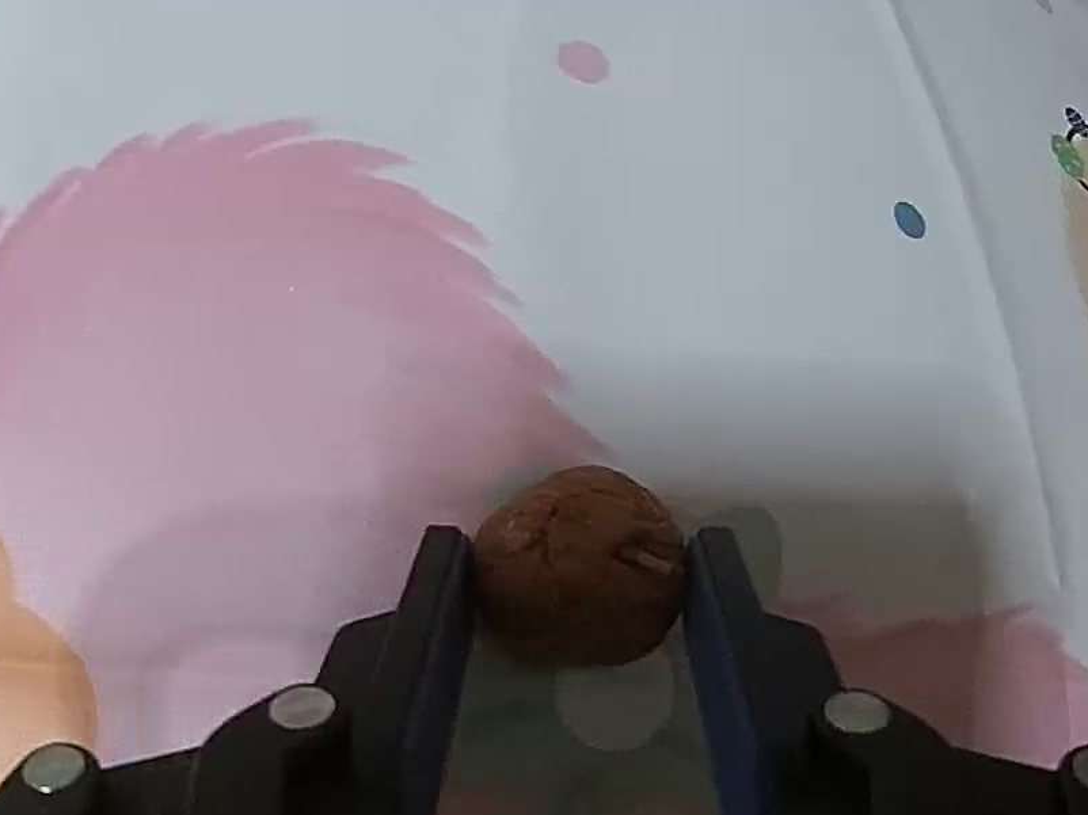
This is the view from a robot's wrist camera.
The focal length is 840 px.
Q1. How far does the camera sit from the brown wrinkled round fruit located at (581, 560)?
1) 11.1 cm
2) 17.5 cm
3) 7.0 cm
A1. 1) 11.1 cm

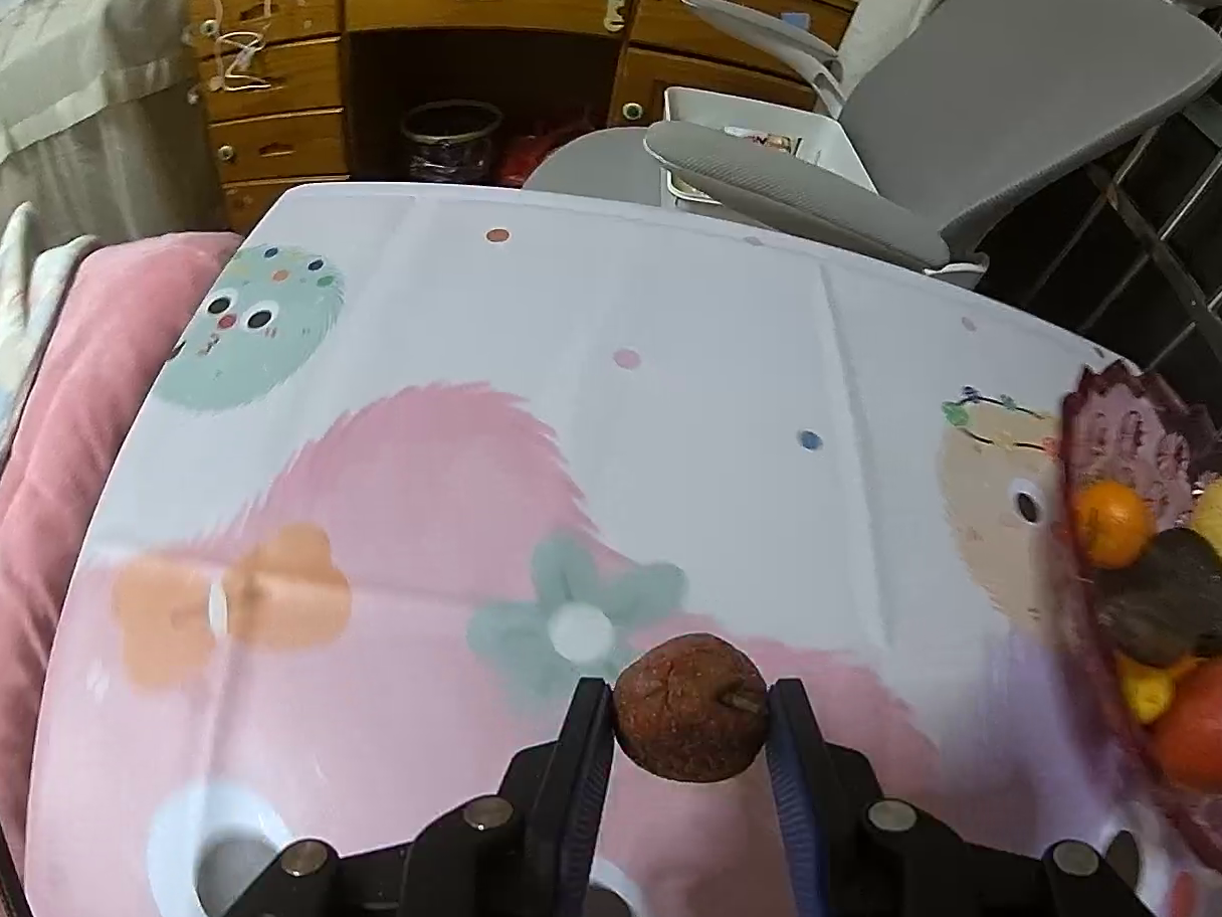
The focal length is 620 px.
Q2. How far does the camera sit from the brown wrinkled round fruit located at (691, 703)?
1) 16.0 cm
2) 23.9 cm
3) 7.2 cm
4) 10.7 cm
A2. 4) 10.7 cm

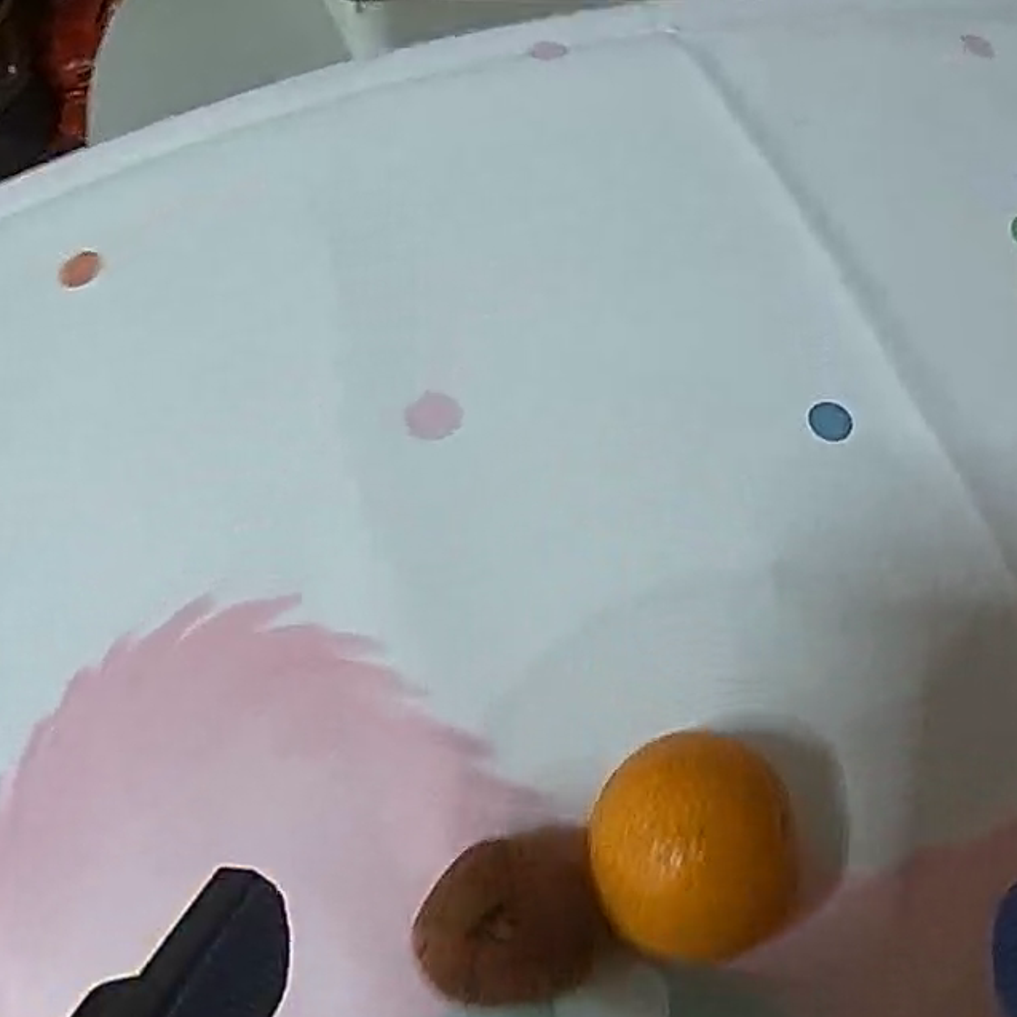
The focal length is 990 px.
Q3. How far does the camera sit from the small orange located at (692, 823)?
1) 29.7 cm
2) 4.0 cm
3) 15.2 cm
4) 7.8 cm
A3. 3) 15.2 cm

